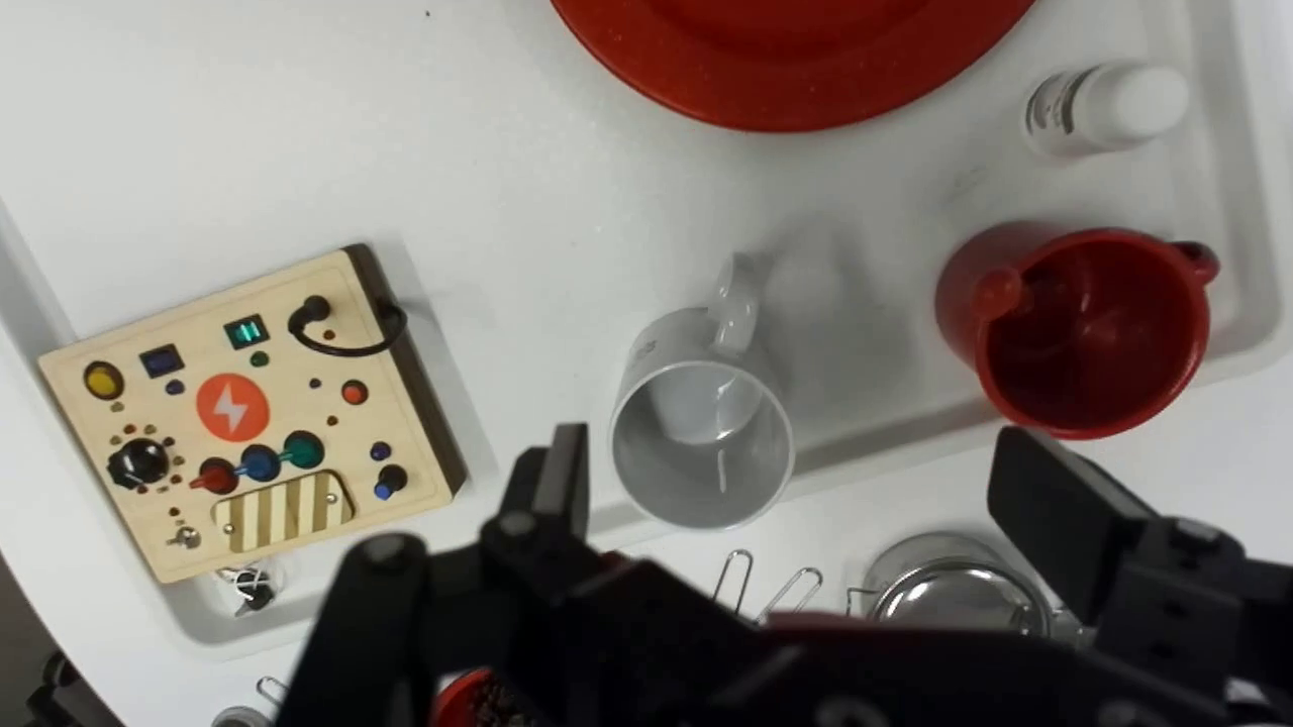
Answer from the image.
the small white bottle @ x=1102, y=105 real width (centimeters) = 3.6
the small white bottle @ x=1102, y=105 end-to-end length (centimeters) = 7.4
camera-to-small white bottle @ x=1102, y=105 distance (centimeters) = 29.7
